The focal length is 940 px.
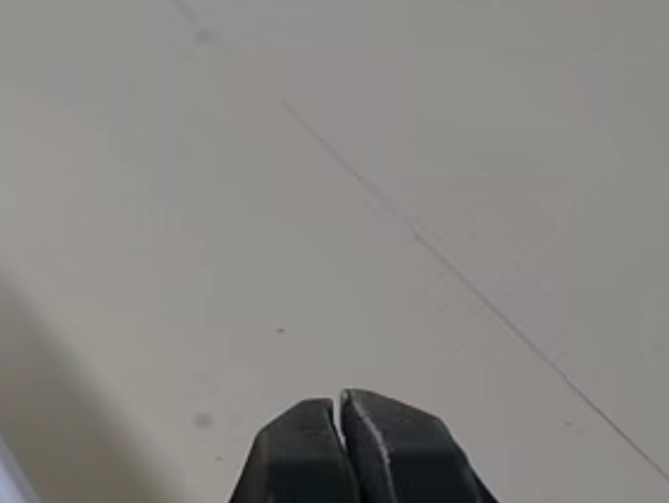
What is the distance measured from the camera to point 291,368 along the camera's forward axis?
0.223 meters

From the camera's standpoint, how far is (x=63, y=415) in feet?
0.676

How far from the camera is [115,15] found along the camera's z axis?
296mm

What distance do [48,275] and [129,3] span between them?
11.1 centimetres

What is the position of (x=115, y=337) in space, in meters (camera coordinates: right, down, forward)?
(-0.053, 0.021, 0.221)

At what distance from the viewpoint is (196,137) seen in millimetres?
268

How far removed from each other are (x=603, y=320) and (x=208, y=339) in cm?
10.1

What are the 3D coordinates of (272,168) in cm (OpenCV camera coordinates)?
(-1.8, -2.3, 26.4)

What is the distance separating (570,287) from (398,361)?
0.174ft

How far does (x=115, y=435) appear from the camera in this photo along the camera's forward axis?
0.205m

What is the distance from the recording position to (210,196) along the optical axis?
254mm

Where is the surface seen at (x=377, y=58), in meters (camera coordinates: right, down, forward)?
(0.013, -0.059, 0.298)

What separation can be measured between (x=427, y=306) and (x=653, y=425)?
0.061m

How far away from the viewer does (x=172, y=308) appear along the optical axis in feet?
0.751

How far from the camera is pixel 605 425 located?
227mm

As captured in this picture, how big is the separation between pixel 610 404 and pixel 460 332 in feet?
0.130

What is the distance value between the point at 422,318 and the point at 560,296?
0.038 metres

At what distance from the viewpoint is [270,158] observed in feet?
0.873
